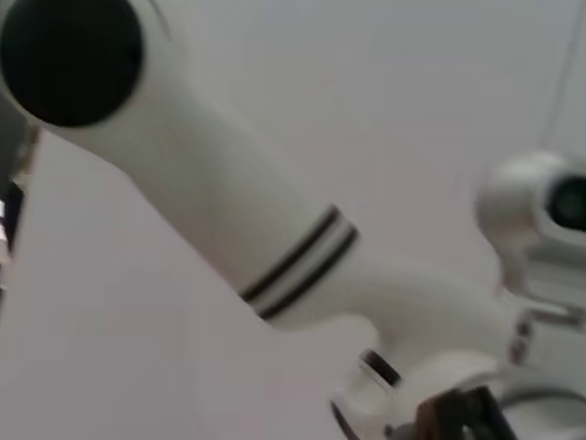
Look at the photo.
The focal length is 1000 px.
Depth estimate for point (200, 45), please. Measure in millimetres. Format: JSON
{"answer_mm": 717}
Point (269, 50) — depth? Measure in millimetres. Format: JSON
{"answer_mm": 713}
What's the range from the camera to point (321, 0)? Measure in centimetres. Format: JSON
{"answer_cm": 71.1}
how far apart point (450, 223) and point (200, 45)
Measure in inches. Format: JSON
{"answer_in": 8.5}
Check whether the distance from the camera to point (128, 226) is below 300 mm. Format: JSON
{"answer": false}
